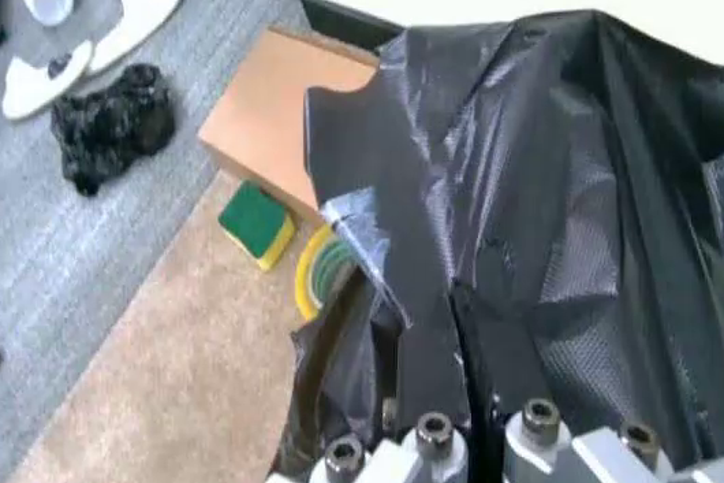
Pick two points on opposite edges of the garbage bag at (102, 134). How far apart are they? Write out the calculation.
True size ≈ 21.2 cm
Edge pixels: (62, 153), (171, 103)
Apparent size = √((171 - 62)² + (153 - 103)²) = 120 px
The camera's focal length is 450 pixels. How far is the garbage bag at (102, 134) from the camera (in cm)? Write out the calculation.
Depth = focal length · true size / apparent size = 450 · 21.2 / 120 = 79.5 cm
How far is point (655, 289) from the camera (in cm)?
13.0
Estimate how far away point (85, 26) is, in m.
1.044
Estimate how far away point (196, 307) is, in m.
0.645
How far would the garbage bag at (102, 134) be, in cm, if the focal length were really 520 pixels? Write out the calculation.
Depth = focal length · true size / apparent size = 520 · 21.2 / 120 = 91.9 cm
